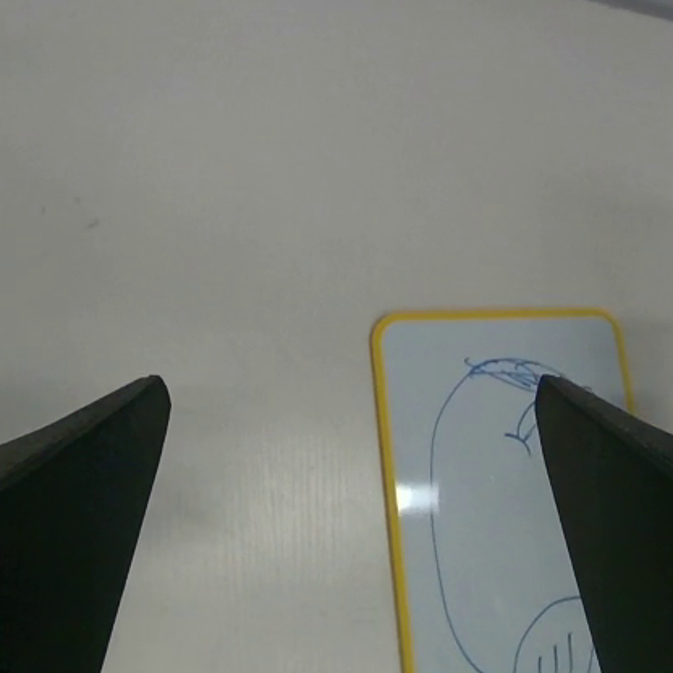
> Identify whether the blue pen drawing @ (523,639) is left or right of the gripper in the image. Use a full sentence.
The lateral correction needed for the blue pen drawing @ (523,639) is to the right.
> Identify whether the whiteboard @ (487,594) is left or right of the gripper in the image. Use a full sentence.
The lateral correction needed for the whiteboard @ (487,594) is to the right.
> how far till the fingertips are even with the blue pen drawing @ (523,639)
Use a full sentence.
For the fingertips to be even with the blue pen drawing @ (523,639), the arm must advance 1.8 centimeters.
> How much farther forward along the gripper's axis is the whiteboard @ (487,594) than the fingertips? Use a full sentence.
Moving straight along its axis, the tool tip reaches the level of the whiteboard @ (487,594) after 4.1 centimeters.
